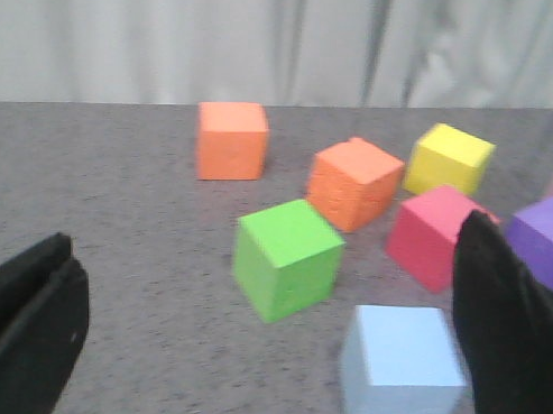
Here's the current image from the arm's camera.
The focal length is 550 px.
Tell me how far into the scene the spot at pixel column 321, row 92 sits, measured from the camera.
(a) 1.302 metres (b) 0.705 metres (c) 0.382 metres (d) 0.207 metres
b
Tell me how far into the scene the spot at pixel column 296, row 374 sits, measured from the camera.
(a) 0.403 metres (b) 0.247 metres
a
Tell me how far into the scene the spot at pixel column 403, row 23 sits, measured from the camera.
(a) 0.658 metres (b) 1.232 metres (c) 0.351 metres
a
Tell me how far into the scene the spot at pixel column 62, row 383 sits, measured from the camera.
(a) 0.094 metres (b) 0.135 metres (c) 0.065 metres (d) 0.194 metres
a
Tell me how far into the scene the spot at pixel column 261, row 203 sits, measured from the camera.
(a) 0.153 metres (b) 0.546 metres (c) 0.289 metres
b
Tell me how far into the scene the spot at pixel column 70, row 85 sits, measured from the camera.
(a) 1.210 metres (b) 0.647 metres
b
